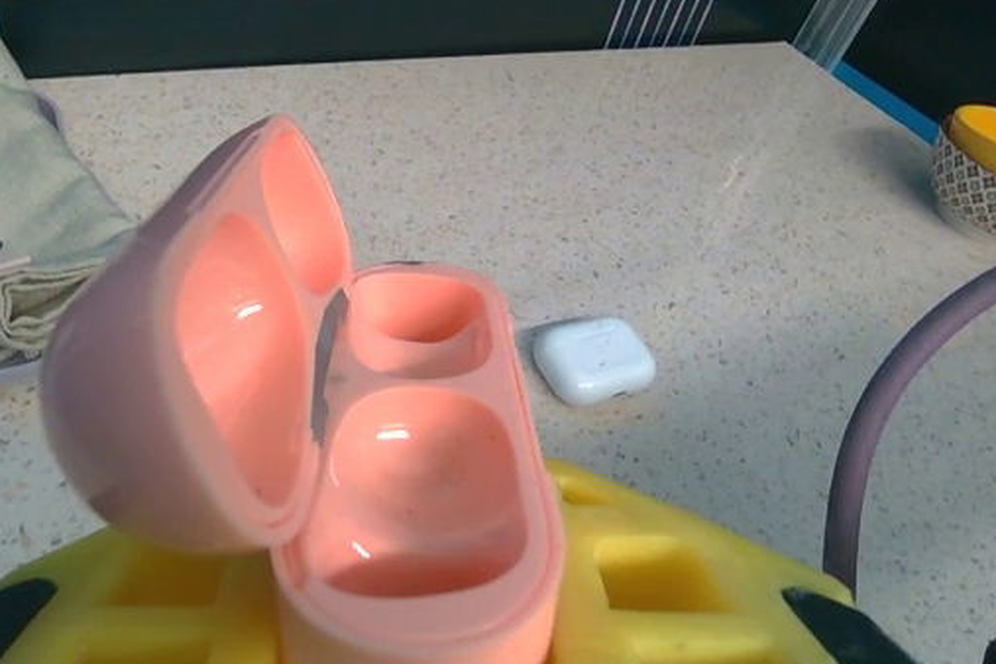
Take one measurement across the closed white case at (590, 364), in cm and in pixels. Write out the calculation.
Actual size ≈ 4.3 cm
Edge pixels: (576, 319), (602, 399)
Apparent size = √((602 − 576)² + (399 − 319)²) = 84 px
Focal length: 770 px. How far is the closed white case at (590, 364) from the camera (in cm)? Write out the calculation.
Distance from the camera = focal length × actual size / apparent size = 770 × 4.3 / 84 = 39.4 cm
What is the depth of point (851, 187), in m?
0.59
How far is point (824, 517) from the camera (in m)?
0.36
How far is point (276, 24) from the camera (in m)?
0.55
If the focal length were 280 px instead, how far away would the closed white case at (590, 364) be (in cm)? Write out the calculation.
Distance from the camera = focal length × actual size / apparent size = 280 × 4.3 / 84 = 14.3 cm
